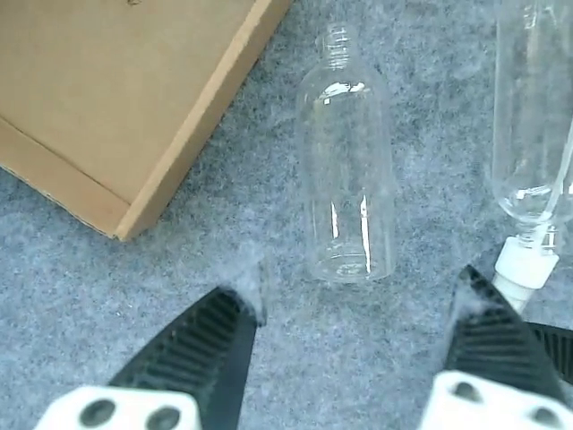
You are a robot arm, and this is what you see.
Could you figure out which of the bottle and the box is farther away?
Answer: The bottle is farther.
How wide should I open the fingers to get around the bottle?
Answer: Looks like 4.6cm.
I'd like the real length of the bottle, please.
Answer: My estimate is 13.1cm.
